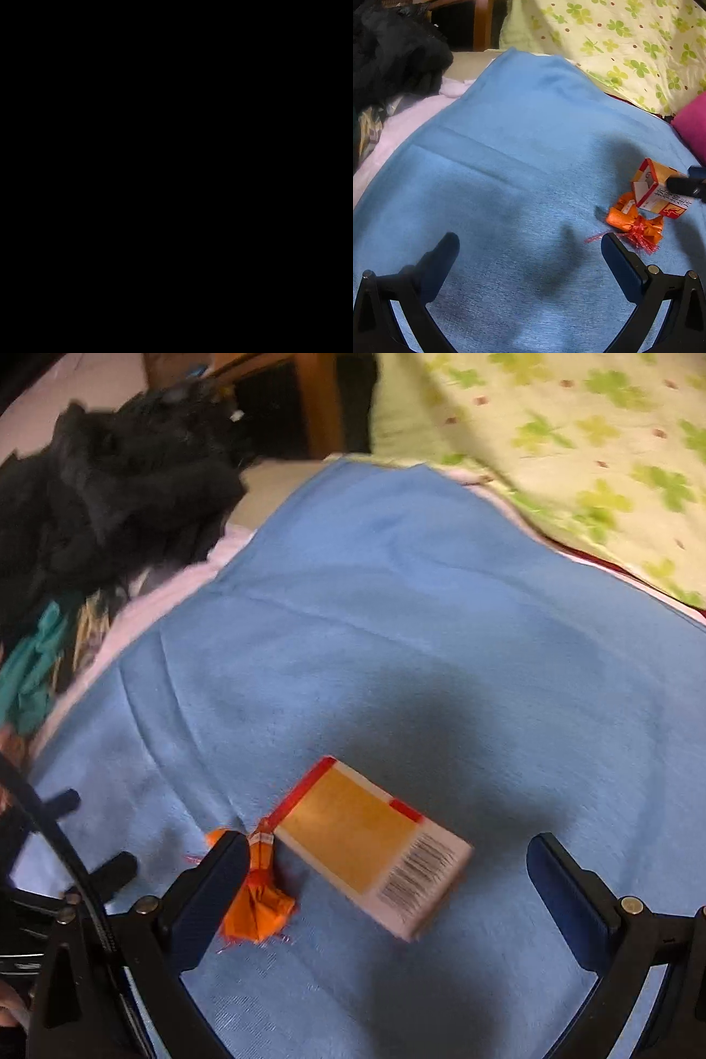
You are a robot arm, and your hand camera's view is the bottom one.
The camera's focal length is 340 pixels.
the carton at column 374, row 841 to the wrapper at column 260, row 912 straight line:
0.080 metres
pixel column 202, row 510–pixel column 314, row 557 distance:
0.284 metres
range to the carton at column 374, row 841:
0.129 metres
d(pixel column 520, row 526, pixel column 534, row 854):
0.460 metres
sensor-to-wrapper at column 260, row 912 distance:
0.147 metres
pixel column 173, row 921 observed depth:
0.057 metres
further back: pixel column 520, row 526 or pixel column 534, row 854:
Pixel column 520, row 526
